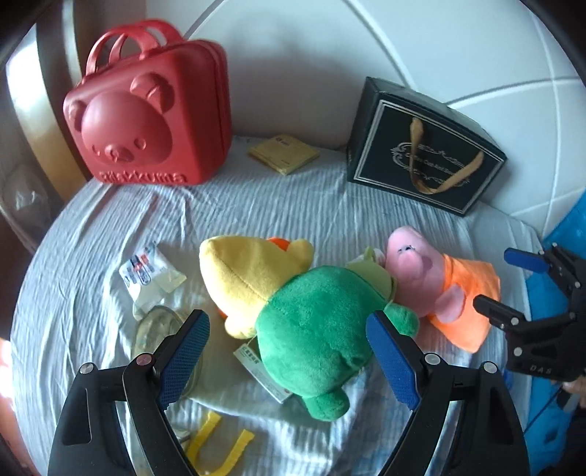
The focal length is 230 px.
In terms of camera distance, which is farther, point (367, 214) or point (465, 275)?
point (367, 214)

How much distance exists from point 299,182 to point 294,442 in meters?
0.382

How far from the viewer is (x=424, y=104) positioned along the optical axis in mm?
246

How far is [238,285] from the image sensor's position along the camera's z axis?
0.179 m

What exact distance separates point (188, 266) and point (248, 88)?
365 mm

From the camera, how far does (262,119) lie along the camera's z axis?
428 mm

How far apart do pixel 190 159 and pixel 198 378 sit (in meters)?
0.285

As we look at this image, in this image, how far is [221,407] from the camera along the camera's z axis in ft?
0.632

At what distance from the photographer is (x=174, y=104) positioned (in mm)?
206

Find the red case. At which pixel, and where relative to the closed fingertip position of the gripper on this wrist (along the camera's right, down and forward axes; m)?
[147,110], offset (-0.178, -0.211, 0.072)

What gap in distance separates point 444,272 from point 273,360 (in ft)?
0.706

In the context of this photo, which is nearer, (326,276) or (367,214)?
(326,276)

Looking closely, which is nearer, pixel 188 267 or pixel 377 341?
pixel 377 341

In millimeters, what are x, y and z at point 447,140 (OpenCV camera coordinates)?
(251, -173, 260)

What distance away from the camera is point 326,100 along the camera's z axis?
370 millimetres

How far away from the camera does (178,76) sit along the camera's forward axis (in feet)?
0.587

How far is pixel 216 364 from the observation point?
0.719 ft

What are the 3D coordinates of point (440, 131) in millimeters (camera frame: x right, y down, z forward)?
(232, -182, 253)
